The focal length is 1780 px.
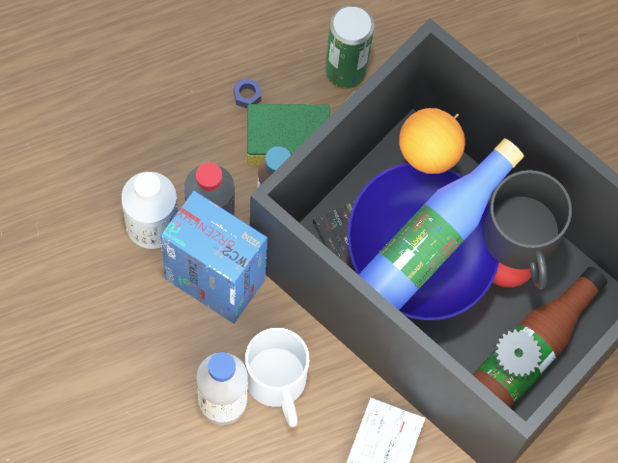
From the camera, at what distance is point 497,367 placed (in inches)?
80.86

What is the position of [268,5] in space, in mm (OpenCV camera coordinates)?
(-51, -290, 2278)

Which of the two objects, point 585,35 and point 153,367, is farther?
point 585,35

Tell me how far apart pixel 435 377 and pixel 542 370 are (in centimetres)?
18.6

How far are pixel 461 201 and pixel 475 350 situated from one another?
244mm

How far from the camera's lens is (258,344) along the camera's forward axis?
2076mm

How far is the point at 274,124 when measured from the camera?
217.8 centimetres

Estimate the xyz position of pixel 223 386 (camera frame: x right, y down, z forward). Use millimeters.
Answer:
(-95, 171, 1967)

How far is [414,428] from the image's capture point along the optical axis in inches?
81.58

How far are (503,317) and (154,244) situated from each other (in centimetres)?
43.0

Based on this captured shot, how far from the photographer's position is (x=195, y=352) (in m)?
2.119

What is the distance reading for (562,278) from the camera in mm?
2166

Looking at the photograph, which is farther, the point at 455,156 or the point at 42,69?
the point at 42,69

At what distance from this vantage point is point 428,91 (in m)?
2.158

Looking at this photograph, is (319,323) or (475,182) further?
(319,323)

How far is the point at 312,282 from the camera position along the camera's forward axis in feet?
6.657

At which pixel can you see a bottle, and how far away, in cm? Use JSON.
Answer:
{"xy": [222, 388], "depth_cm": 196.9}

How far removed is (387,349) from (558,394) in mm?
216

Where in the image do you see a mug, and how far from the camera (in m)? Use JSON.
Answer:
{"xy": [527, 222], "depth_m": 2.069}
